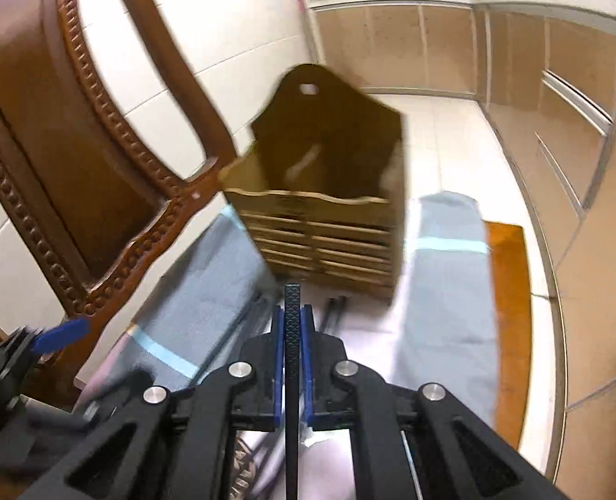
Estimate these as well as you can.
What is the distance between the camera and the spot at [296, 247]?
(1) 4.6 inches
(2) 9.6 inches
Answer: 2
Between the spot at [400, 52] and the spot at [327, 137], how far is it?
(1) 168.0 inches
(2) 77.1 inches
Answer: 2
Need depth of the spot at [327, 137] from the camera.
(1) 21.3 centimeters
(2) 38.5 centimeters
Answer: 1
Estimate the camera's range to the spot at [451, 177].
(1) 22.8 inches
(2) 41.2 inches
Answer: 2
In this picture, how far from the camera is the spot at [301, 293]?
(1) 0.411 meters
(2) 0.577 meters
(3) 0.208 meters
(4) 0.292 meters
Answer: 4
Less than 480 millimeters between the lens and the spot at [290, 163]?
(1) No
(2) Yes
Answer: 2
